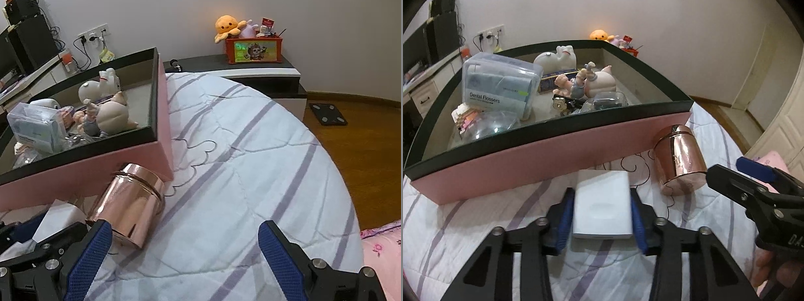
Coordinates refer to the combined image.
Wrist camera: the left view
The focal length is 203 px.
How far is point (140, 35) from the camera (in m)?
1.101
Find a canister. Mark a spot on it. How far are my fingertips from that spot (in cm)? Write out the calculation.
Where the fingertips would meet: pixel (185, 224), depth ≈ 12.9 cm
Canister: pixel (131, 202), depth ≈ 13.8 cm
Ahead = object depth - fingertip depth = 13.8 - 12.9 = 0.9 cm
Right of the fingertips ≈ -3.8 cm
Down from the fingertips ≈ -1.3 cm
Straight-line distance = √(ahead² + right² + down²) = √(0.9² + (-3.8)² + (-1.3)²) = 4.1 cm
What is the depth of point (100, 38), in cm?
108.0
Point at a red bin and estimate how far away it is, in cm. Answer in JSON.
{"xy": [253, 48], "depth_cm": 94.4}
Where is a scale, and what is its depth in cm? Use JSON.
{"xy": [328, 114], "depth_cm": 117.5}
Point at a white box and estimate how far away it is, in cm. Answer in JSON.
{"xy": [60, 219], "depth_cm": 15.0}
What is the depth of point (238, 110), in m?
0.223
